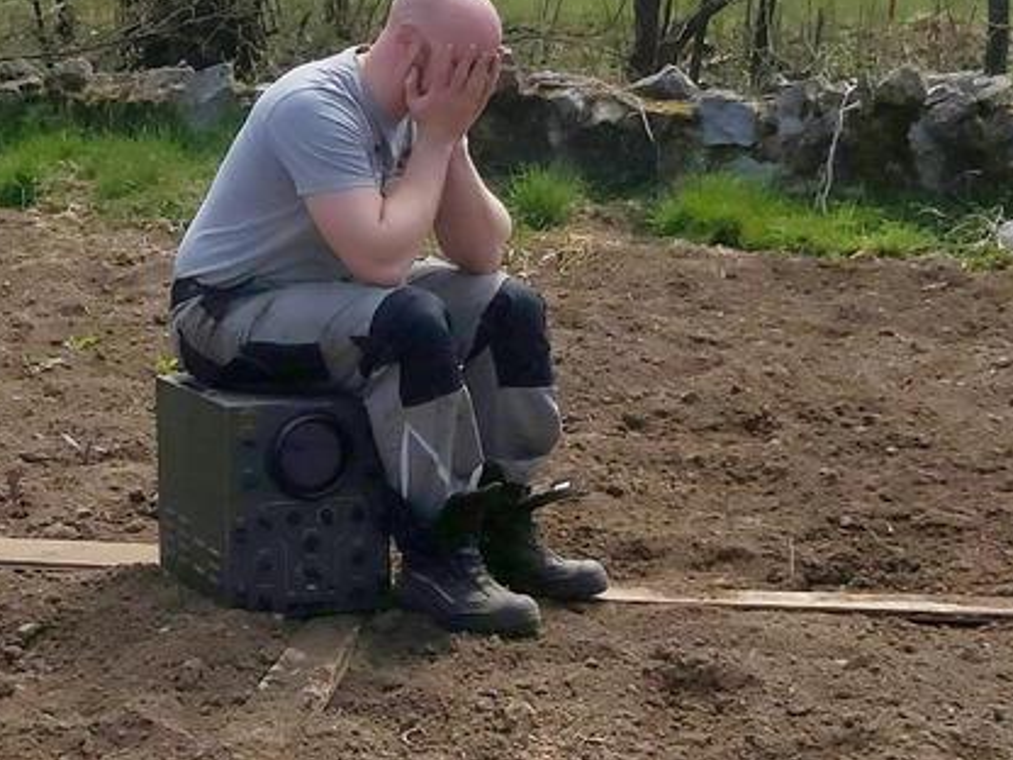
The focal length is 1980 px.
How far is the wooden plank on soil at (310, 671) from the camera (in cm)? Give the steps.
Endpoints: (346, 618), (298, 711)
Physical span ~ 19.2 cm
Span in pixels = sqrt((346 - 298)**2 + (711 - 618)**2) = 105 px
Distance = focal length * physical span / span in pixels = 1980 * 19.2 / 105 = 362.1 cm
